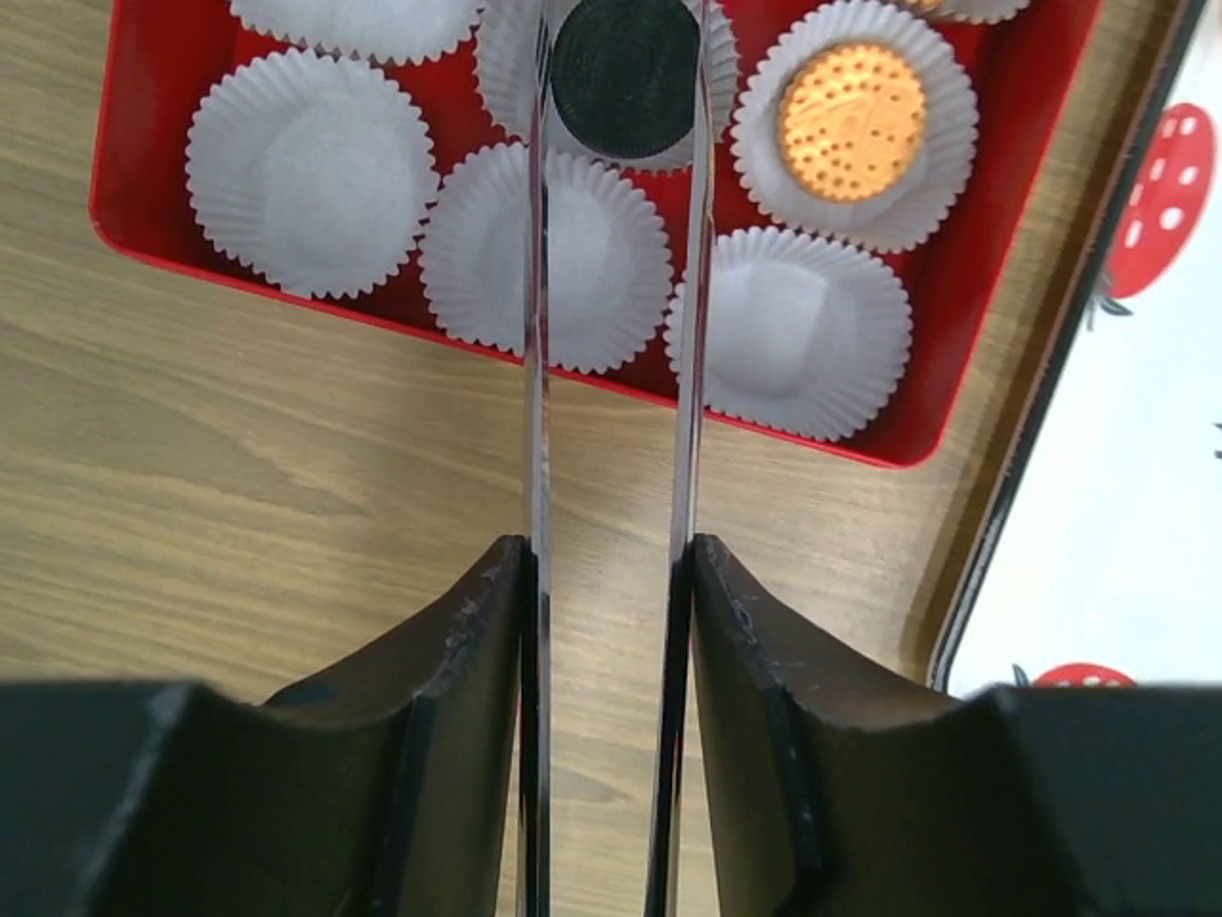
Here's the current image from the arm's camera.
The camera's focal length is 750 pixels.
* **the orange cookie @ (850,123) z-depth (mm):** 239
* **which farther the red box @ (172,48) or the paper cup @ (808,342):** paper cup
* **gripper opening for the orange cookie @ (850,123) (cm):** 4.7
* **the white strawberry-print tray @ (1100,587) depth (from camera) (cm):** 28.8
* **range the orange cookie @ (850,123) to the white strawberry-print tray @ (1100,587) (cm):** 20.0
